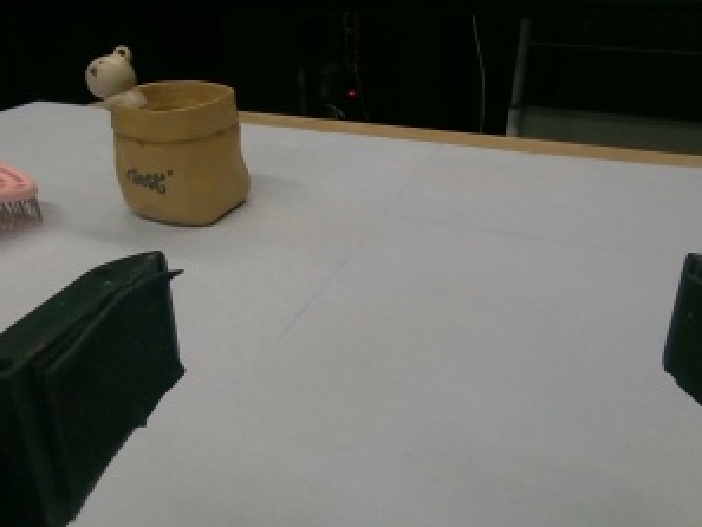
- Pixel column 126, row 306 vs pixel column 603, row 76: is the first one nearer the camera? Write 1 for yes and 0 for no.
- 1
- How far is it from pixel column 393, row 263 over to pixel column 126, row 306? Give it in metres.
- 0.221m
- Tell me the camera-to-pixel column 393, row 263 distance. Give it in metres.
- 0.291m
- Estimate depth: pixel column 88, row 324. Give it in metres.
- 0.070m
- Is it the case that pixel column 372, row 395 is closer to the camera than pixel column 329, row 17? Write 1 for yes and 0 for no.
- 1
